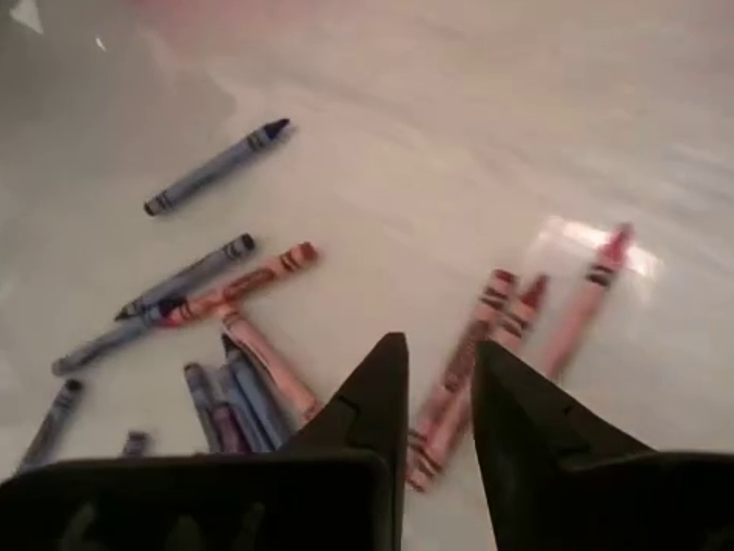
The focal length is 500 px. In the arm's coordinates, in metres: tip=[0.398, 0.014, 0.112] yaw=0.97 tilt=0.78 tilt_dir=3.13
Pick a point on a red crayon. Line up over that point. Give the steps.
Red crayon: at (514, 326)
Where the gripper would land: (535, 381)
Error right in the picture ≈ -0.006 m
Error up in the picture ≈ 0.020 m
Picture right, in the arm's axes = (cos(yaw), sin(yaw)) = (cos(0.97), sin(0.97)) = (0.565, 0.825)
Picture up, in the arm's axes = (-sin(yaw), cos(yaw)) = (-0.825, 0.565)
Move = error right × picture right + error up × picture up = -0.006 × (0.565, 0.825) + 0.020 × (-0.825, 0.565) = (-0.020, 0.006) m
Goal = tip + move = (0.398, 0.014) + (-0.020, 0.006) = (0.378, 0.020) m
Distance to move = √((-0.020)² + 0.006²) = 0.021 m
Lined up before the move (within 0.02 m)? 0.021 ≥ 0.02, so no
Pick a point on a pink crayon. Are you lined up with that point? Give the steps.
Pink crayon: at (242, 332)
Where the gripper would land: (535, 381)
Error right in the picture ≈ -0.130 m
Error up in the picture ≈ 0.024 m
Picture right, in the arm's axes = (cos(yaw), sin(yaw)) = (cos(0.97), sin(0.97)) = (0.565, 0.825)
Picture up, in the arm's axes = (-sin(yaw), cos(yaw)) = (-0.825, 0.565)
Move = error right × picture right + error up × picture up = -0.130 × (0.565, 0.825) + 0.024 × (-0.825, 0.565) = (-0.093, -0.094) m
Goal = tip + move = (0.398, 0.014) + (-0.093, -0.094) = (0.305, -0.080) m
Distance to move = √((-0.093)² + (-0.094)²) = 0.132 m
Lined up (within 0.02 m)? 0.132 ≥ 0.02, so no
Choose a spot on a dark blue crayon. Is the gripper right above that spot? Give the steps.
Dark blue crayon: at (262, 136)
Where the gripper would land: (535, 381)
Error right in the picture ≈ -0.136 m
Error up in the picture ≈ 0.133 m
Picture right, in the arm's axes = (cos(yaw), sin(yaw)) = (cos(0.97), sin(0.97)) = (0.565, 0.825)
Picture up, in the arm's axes = (-sin(yaw), cos(yaw)) = (-0.825, 0.565)
Move = error right × picture right + error up × picture up = -0.136 × (0.565, 0.825) + 0.133 × (-0.825, 0.565) = (-0.187, -0.037) m
Goal = tip + move = (0.398, 0.014) + (-0.187, -0.037) = (0.211, -0.023) m
Distance to move = √((-0.187)² + (-0.037)²) = 0.191 m
Lined up (within 0.02 m)? 0.191 ≥ 0.02, so no
